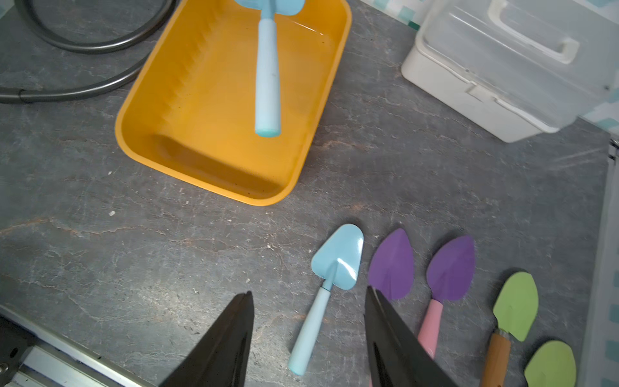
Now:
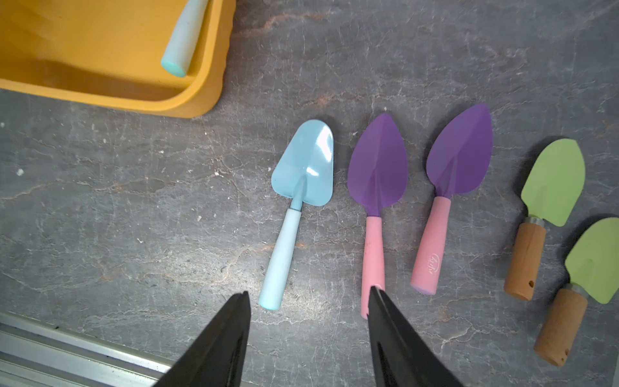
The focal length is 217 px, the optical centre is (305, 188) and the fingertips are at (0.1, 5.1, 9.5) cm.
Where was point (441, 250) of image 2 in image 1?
[434, 346]
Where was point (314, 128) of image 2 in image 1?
[351, 230]
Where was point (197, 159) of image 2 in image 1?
[256, 232]
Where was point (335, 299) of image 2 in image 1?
[345, 373]
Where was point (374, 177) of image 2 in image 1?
[388, 275]
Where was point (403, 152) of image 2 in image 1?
[411, 259]
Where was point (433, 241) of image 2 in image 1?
[428, 337]
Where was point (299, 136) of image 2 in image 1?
[338, 233]
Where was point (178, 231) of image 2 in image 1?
[228, 288]
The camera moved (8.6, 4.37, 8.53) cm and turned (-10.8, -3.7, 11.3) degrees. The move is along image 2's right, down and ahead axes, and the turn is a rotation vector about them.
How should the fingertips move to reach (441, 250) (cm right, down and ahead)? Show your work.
In image 1: (434, 346)
Lens distortion: small
Corrected for the turn = (434, 346) rotated by (10.8, 3.7, -11.3) degrees = (463, 269)
Disparity in x = 463 - 441 = 22 px
Pixels from centre = 463 - 305 = 158 px
Depth = (focal length · move right - pixels from centre · move ahead) / disparity = (217 · 8.6 - 158 · 8.53) / 22 = (1866.2 - 1347.74) / 22 = 518.46 / 22 = 23.6 cm
Right of the camera ≈ 14.8 cm
Down from the camera ≈ 6.3 cm
Offset = (right, down, depth) - fingertips = (14.8, 6.3, 23.6) - (0.1, 5.1, 9.5) = (14.7, 1.2, 14.1) cm
Between the fingers? no
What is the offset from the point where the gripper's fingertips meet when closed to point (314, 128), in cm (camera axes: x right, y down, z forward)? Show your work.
In image 1: (351, 230)
Lens distortion: small
Corrected for the turn = (351, 230) rotated by (10.8, 3.7, -11.3) degrees = (368, 178)
Disparity in x = 368 - 314 = 54 px
Pixels from centre = 368 - 305 = 63 px
Depth = (focal length · move right - pixels from centre · move ahead) / disparity = (217 · 8.6 - 63 · 8.53) / 54 = (1866.2 - 537.39) / 54 = 1328.81 / 54 = 24.6 cm
Right of the camera ≈ 1.1 cm
Down from the camera ≈ -6.3 cm
Offset = (right, down, depth) - fingertips = (1.1, -6.3, 24.6) - (0.1, 5.1, 9.5) = (1.0, -11.4, 15.1) cm
Between the fingers? no
